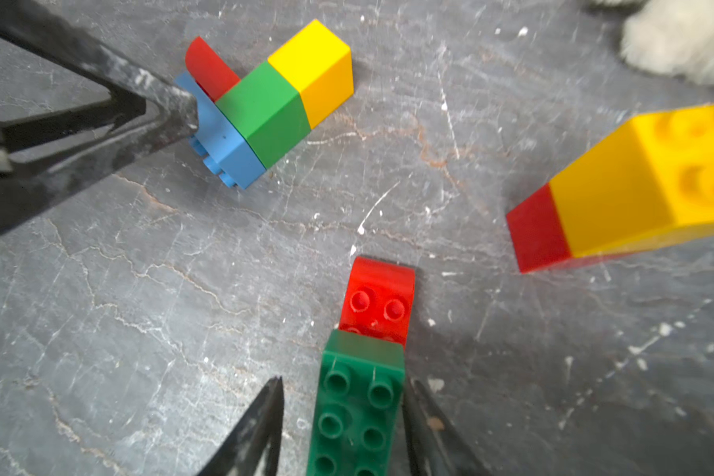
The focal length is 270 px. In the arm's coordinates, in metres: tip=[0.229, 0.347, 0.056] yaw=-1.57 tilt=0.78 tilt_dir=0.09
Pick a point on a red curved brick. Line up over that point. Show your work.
Red curved brick: at (378, 296)
Spot straight below the gripper: (348, 390)
Error right in the image ~ 0.011 m
Error up in the image ~ 0.033 m
Image right, in the arm's axes = (cos(yaw), sin(yaw)) = (cos(-1.57), sin(-1.57)) = (0.001, -1.000)
Image up, in the arm's axes = (-sin(yaw), cos(yaw)) = (1.000, 0.001)
Move = error right * image right + error up * image up = 0.011 * (0.001, -1.000) + 0.033 * (1.000, 0.001) = (0.033, -0.011) m
Target = tip + move = (0.229, 0.347) + (0.033, -0.011) = (0.262, 0.336) m
Distance to move = sqrt(0.033**2 + (-0.011)**2) = 0.035 m
Lined up to begin with (within 0.02 m)? 0.035 >= 0.02, so no
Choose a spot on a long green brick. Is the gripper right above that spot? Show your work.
Long green brick: at (357, 412)
Spot straight below the gripper: (348, 390)
Error right in the image ~ 0.003 m
Error up in the image ~ -0.006 m
Image right, in the arm's axes = (cos(yaw), sin(yaw)) = (cos(-1.57), sin(-1.57)) = (0.001, -1.000)
Image up, in the arm's axes = (-sin(yaw), cos(yaw)) = (1.000, 0.001)
Move = error right * image right + error up * image up = 0.003 * (0.001, -1.000) + (-0.006) * (1.000, 0.001) = (-0.006, -0.003) m
Target = tip + move = (0.229, 0.347) + (-0.006, -0.003) = (0.223, 0.344) m
Distance to move = sqrt((-0.006)**2 + (-0.003)**2) = 0.007 m
Lined up (within 0.02 m)? 0.007 < 0.02, so yes
